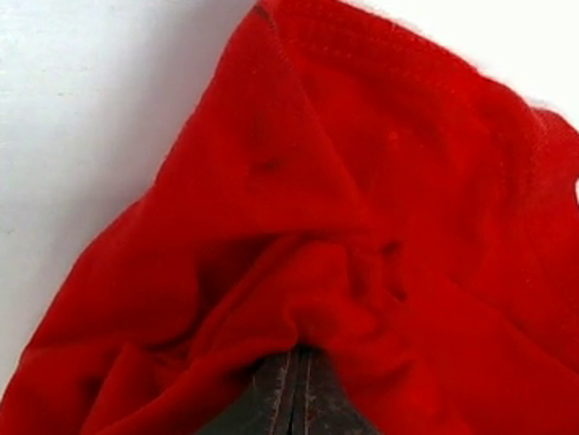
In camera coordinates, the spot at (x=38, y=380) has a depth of 138 mm.
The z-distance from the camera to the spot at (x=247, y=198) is 136 mm.
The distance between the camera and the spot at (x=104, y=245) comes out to 136 mm.
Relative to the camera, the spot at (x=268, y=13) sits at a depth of 125 mm.
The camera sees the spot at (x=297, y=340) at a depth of 141 mm.
